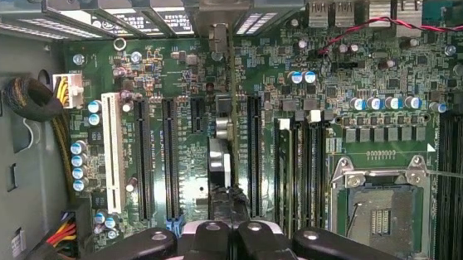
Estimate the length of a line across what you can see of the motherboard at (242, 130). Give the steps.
Real size ≈ 28.0 cm
Edge pixels: (70, 121), (446, 142)
Size in the image = sqrt((446 - 70)^2 + (142 - 121)^2) = 377 px
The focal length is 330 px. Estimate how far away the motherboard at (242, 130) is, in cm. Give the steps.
Distance = focal length * real size / size in the image = 330 * 28.0 / 377 = 24.5 cm
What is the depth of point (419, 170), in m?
0.242
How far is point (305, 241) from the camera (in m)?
0.098
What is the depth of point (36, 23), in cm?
15.3
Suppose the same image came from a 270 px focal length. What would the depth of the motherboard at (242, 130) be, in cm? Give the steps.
Distance = focal length * real size / size in the image = 270 * 28.0 / 377 = 20.1 cm
